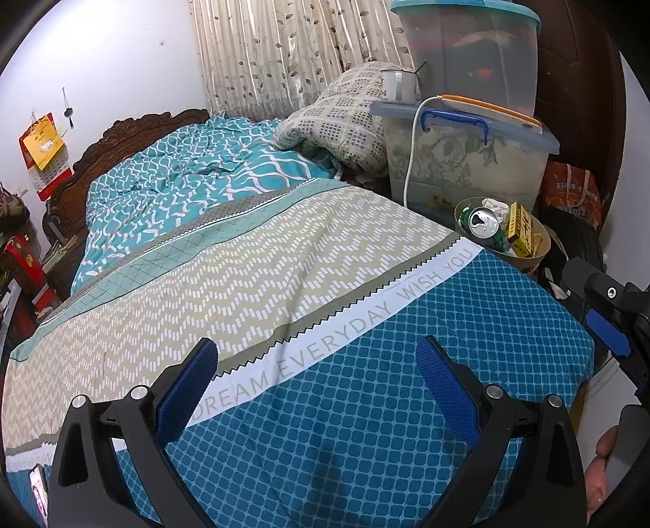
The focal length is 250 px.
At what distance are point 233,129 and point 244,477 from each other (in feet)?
6.51

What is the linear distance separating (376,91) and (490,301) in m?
0.70

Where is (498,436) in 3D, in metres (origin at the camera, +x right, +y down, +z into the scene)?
(0.048, 0.043, 0.043)

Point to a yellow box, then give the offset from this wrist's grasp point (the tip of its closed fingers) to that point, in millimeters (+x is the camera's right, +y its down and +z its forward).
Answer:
(522,229), offset (346, -111, 188)

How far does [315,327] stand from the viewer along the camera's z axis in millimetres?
272

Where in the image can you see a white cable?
(412, 150)

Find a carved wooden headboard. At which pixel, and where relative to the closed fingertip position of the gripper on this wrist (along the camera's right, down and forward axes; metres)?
[134, 134], offset (-1.541, -1.192, 1.266)

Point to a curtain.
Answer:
[284,53]

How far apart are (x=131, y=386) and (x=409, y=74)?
2.529 feet

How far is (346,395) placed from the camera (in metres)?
0.21

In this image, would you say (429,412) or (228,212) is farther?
(228,212)

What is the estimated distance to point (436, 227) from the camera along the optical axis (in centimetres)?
37.7

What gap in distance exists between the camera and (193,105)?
5.687 feet

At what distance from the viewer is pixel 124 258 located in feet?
1.54

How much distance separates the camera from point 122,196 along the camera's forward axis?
1110 mm

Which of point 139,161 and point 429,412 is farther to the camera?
point 139,161

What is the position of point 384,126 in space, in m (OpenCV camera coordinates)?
(0.165, -0.374, 0.537)

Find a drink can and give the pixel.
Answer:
(484,222)

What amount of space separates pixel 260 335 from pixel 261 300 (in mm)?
58

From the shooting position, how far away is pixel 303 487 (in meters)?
0.15

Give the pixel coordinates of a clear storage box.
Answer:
[467, 163]

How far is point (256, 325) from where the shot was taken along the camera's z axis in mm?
286

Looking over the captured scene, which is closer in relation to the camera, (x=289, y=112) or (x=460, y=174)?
(x=460, y=174)
